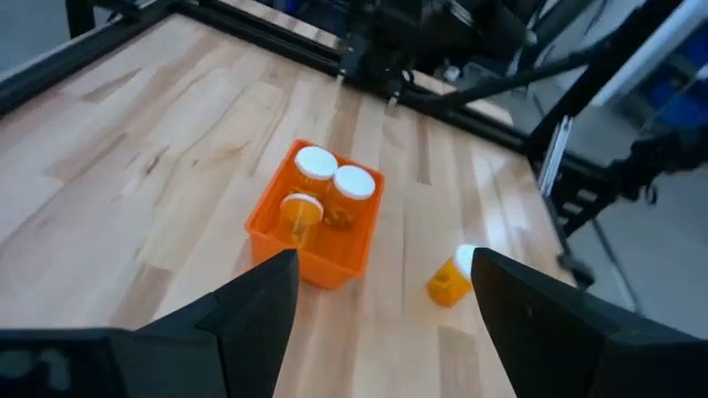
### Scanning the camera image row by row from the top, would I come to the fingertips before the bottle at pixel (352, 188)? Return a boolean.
False

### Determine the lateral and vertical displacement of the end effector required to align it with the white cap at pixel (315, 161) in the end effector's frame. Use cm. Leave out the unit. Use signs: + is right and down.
(-5.4, 3.5)

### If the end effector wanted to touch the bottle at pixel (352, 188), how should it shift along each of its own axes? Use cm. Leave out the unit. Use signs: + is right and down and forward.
(-1.5, 5.9, 26.1)

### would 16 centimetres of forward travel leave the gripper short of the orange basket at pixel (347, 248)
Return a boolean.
True

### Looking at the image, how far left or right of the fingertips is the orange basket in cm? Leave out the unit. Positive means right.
-2.0

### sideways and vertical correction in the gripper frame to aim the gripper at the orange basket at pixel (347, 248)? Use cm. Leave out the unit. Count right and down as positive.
(-2.0, 12.9)

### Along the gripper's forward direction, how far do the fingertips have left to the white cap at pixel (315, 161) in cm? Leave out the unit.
27.6

